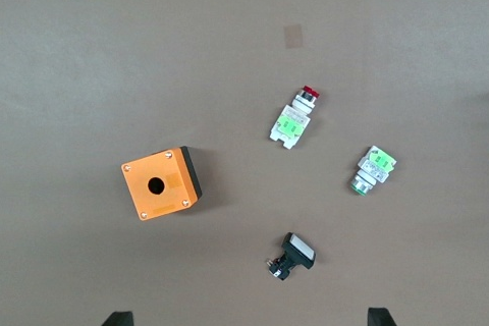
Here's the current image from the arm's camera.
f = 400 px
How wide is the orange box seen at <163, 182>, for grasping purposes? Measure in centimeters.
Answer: I'd put it at 8.5 cm.
